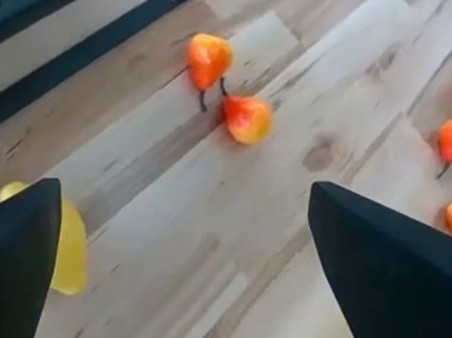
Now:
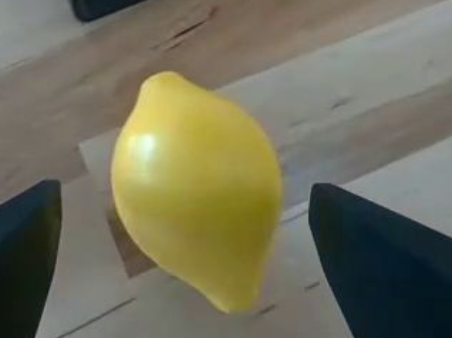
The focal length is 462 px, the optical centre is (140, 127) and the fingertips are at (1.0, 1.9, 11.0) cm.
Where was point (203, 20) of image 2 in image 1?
[24, 137]
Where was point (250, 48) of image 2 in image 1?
[55, 147]
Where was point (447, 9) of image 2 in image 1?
[153, 101]
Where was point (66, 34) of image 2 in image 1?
out of view
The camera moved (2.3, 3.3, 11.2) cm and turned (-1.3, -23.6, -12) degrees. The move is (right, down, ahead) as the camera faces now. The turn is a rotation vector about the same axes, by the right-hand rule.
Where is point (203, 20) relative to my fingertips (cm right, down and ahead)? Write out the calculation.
Same point in image 1: (24, 137)
Lens distortion: small
Corrected for the turn = (24, 137) rotated by (1.3, 23.6, 12) degrees = (218, 122)
Disparity in y = 122 - 20 = 102 px
Pixels from centre = 122 - 127 = -5 px
Depth = (focal length × move down - pixels from centre × move ahead) / disparity = (462 × 3.3 - (-5) × 11.2) / 102 = (1524.6 - (-56)) / 102 = 1580.6 / 102 = 15.5 cm
Right of the camera = (x - centre x) × depth / focal length = (203 - 140) × 15.5 / 462 = 2.1 cm
Down from the camera = (y - centre y) × depth / focal length = (20 - 127) × 15.5 / 462 = -3.6 cm
From the fingertips = (right, down, depth) - fingertips = (2.1, -3.6, 15.5) - (1.0, 1.9, 11.0) = (1.1, -5.5, 4.5) cm
Would closing now pinch that exact spot? no
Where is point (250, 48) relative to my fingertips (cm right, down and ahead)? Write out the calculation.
Same point in image 1: (55, 147)
Lens distortion: small
Corrected for the turn = (55, 147) rotated by (1.3, 23.6, 12) degrees = (245, 139)
Disparity in y = 139 - 48 = 91 px
Pixels from centre = 139 - 127 = 12 px
Depth = (focal length × move down - pixels from centre × move ahead) / disparity = (462 × 3.3 - 12 × 11.2) / 91 = (1524.6 - 134.4) / 91 = 1390.2 / 91 = 15.3 cm
Right of the camera = (x - centre x) × depth / focal length = (250 - 140) × 15.3 / 462 = 3.6 cm
Down from the camera = (y - centre y) × depth / focal length = (48 - 127) × 15.3 / 462 = -2.6 cm
From the fingertips = (right, down, depth) - fingertips = (3.6, -2.6, 15.3) - (1.0, 1.9, 11.0) = (2.6, -4.5, 4.3) cm
Would closing now pinch that exact spot? no
